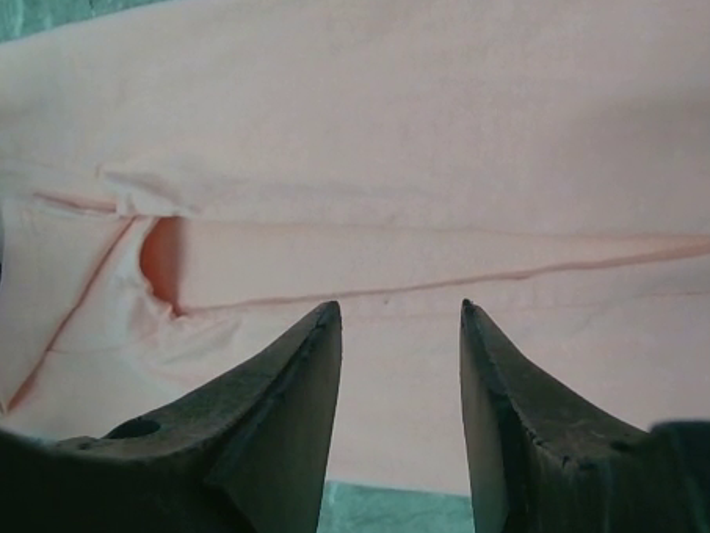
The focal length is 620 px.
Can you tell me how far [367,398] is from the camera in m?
0.289

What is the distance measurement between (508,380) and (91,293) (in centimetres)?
33.6

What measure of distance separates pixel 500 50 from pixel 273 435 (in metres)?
0.188

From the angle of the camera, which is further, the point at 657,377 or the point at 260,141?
the point at 260,141

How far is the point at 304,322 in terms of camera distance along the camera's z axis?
0.136 meters

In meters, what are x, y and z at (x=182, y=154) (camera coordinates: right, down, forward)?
(-0.088, -0.058, 0.325)

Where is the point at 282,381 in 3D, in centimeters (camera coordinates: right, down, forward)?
(-1.1, 1.8, 9.9)

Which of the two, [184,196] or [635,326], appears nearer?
[635,326]

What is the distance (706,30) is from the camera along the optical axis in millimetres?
191

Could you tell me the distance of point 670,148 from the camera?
203 millimetres

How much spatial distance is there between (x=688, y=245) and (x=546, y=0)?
0.103 metres

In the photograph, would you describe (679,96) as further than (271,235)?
No

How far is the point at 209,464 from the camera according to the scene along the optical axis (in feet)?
0.217

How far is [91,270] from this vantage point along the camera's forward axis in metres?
0.376

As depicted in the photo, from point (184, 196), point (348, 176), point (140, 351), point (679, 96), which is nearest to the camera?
point (679, 96)

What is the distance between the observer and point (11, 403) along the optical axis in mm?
437

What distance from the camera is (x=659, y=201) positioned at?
20.8cm

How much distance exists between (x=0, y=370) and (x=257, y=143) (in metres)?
0.269

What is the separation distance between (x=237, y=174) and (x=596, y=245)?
174 millimetres

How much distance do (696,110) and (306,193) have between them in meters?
0.167

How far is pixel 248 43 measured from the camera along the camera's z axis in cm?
29.1

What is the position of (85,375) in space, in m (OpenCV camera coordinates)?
(-0.164, 0.066, 0.397)

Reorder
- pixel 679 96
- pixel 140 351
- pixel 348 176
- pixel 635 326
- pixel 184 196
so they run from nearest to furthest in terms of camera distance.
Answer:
pixel 679 96
pixel 635 326
pixel 348 176
pixel 184 196
pixel 140 351
